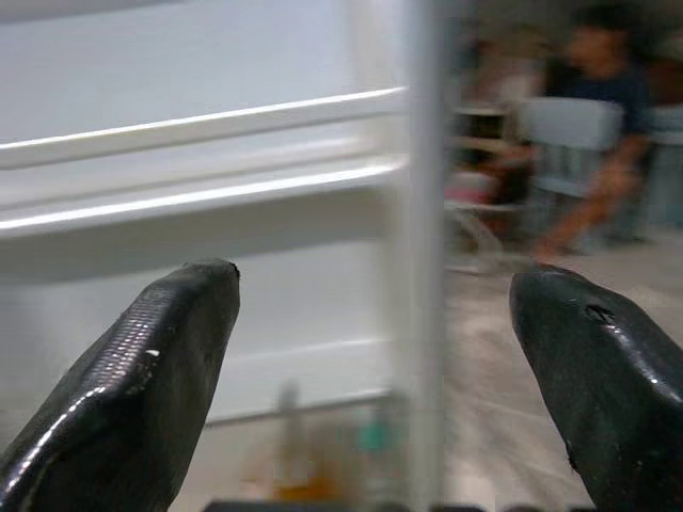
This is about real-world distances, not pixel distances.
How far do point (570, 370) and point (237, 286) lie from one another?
0.07 meters

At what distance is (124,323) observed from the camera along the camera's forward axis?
6.7cm

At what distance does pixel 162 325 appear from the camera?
0.07 meters

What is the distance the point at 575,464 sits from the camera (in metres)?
0.08

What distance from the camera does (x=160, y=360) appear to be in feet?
0.21

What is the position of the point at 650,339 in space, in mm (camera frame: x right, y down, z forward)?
(47, 13, 66)

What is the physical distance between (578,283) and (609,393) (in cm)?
2.3

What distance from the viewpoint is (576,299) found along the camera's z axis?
78 mm

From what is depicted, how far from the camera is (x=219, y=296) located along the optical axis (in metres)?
0.09

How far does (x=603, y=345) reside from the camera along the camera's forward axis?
6.9 centimetres

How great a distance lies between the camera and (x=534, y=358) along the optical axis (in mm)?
93

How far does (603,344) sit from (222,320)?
70 mm

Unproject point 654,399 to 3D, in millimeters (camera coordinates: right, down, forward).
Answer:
(43, 20, 60)

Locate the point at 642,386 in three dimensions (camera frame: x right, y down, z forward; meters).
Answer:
(0.042, 0.019, 0.062)

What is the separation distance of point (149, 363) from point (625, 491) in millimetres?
76

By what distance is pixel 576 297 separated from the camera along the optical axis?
0.08m
